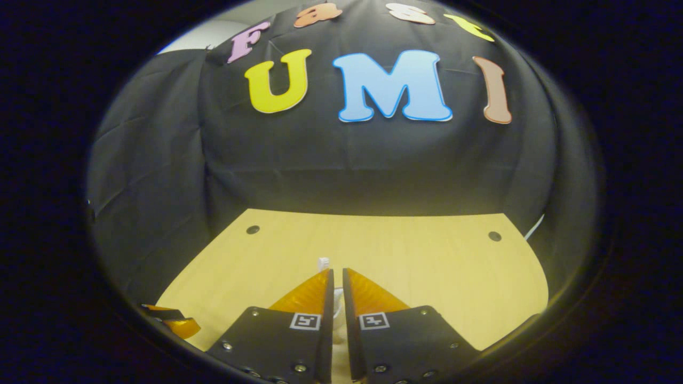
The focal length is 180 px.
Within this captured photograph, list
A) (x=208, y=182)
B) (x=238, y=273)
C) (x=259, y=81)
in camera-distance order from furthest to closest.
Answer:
(x=208, y=182) → (x=259, y=81) → (x=238, y=273)

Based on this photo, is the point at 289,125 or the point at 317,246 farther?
the point at 289,125

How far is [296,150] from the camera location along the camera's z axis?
2.005ft

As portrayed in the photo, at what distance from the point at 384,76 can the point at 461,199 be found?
21.97 inches

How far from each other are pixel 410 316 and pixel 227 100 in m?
0.949

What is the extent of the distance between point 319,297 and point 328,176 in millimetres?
556

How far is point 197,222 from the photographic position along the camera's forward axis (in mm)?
686

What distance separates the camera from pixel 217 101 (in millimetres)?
552

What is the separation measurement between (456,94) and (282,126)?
641 mm

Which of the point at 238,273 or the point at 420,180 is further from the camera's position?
the point at 420,180

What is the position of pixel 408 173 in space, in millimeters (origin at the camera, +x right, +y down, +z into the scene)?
(224, -87, 540)

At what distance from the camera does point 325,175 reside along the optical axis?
24.74 inches

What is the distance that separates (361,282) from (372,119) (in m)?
0.531

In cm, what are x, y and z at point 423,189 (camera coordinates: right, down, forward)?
(28.2, -2.9, 55.0)

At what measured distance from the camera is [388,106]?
46.3cm

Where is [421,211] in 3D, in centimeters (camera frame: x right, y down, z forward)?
(29.6, 6.4, 58.9)

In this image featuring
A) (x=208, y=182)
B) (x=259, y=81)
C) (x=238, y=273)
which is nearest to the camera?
(x=238, y=273)

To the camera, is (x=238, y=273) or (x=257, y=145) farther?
(x=257, y=145)

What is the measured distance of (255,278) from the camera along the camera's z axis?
14.06 inches

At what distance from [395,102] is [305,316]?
59.0 cm

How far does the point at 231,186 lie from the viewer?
739 millimetres

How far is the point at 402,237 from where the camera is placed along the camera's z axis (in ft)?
1.612

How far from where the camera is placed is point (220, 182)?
0.721 metres
